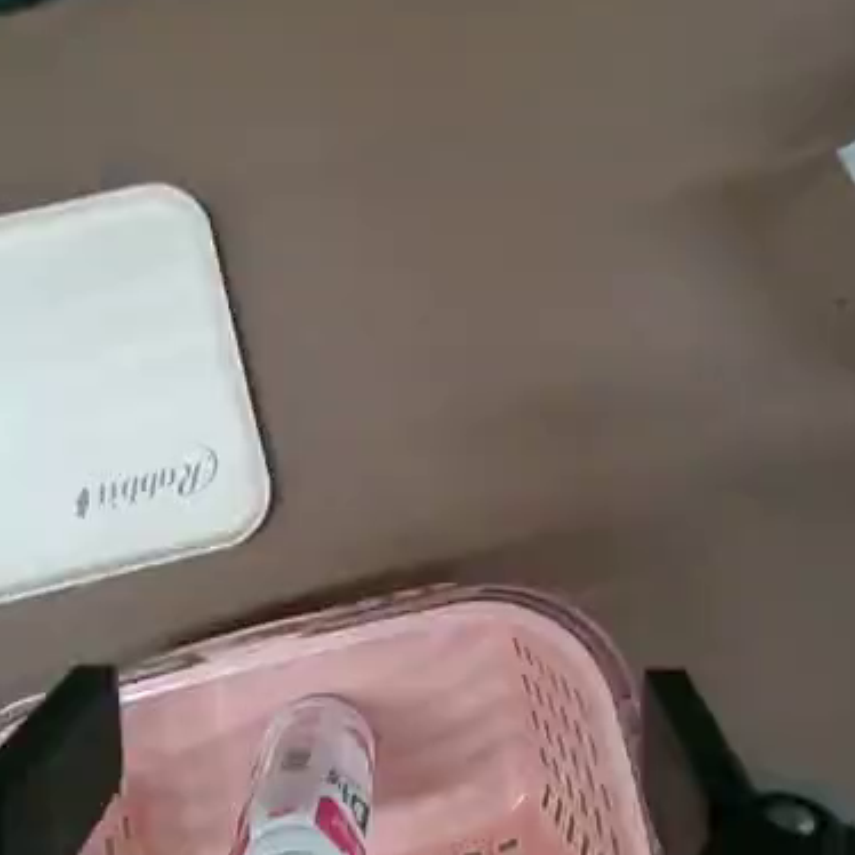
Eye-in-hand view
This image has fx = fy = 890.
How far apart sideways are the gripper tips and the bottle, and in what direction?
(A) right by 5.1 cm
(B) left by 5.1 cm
B
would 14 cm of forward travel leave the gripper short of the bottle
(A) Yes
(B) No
A
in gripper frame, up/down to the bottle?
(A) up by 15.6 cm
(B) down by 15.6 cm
B
